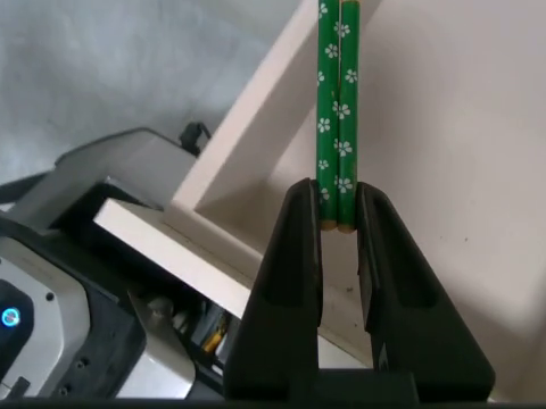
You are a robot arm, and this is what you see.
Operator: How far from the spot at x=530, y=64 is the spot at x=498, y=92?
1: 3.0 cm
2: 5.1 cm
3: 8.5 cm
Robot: 2
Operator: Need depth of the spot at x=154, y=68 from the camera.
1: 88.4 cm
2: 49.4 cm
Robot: 1
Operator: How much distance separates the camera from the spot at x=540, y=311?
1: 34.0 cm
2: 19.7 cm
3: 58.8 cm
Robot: 1
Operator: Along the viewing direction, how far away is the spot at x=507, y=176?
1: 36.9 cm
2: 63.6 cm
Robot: 1
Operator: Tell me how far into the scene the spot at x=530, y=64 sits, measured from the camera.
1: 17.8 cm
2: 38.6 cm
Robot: 2
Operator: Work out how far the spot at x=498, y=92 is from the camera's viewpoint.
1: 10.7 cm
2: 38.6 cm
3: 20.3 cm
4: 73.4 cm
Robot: 2
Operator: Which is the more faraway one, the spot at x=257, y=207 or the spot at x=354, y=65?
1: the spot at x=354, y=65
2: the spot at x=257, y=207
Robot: 2
